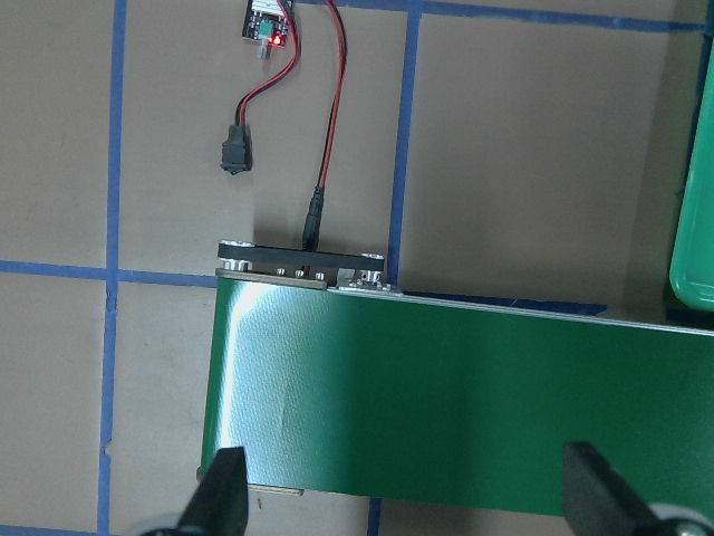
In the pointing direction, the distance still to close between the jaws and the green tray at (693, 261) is 28.0 cm.
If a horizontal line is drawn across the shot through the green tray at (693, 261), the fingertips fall below it.
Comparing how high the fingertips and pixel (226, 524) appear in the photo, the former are higher.
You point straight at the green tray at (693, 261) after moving 26.5 cm right and 3.3 cm up.
